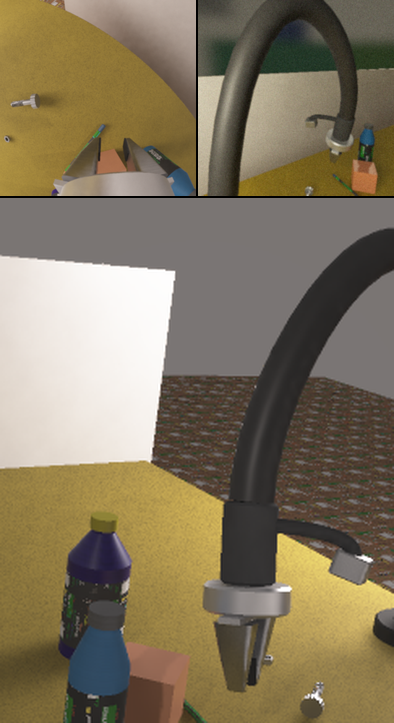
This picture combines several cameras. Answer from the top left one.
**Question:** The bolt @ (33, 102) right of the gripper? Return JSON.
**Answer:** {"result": false}

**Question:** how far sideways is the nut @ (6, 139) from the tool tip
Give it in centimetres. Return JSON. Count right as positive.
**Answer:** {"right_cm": -21.2}

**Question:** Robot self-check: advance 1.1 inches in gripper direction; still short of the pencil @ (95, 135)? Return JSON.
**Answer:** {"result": true}

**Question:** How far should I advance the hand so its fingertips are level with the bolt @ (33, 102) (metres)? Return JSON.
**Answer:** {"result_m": 0.027}

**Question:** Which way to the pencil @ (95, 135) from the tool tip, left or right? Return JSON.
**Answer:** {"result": "left"}

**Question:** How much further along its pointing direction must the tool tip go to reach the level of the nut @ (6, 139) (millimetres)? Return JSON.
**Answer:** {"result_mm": 11}

